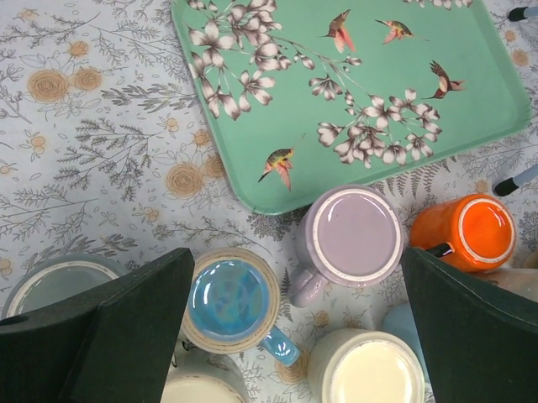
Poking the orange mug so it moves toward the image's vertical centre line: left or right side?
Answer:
Right
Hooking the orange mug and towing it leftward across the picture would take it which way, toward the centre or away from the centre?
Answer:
Toward the centre
